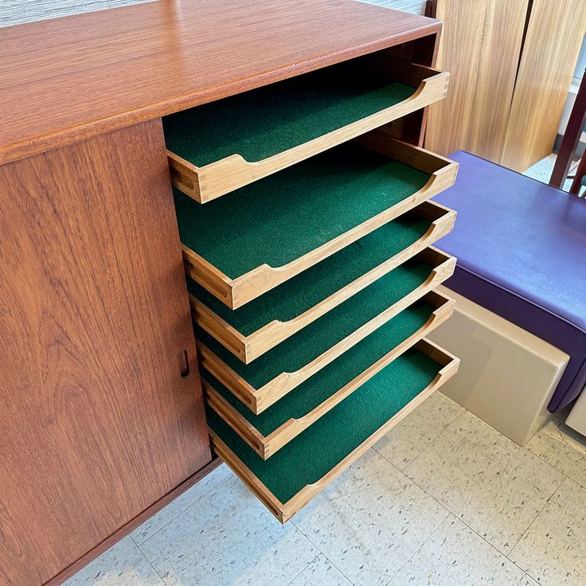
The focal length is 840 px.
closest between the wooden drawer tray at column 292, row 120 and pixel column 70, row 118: pixel column 70, row 118
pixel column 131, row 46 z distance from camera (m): 1.279
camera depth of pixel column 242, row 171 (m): 1.205
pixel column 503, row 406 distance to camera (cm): 201.1
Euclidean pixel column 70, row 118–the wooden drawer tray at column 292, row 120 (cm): 41.0
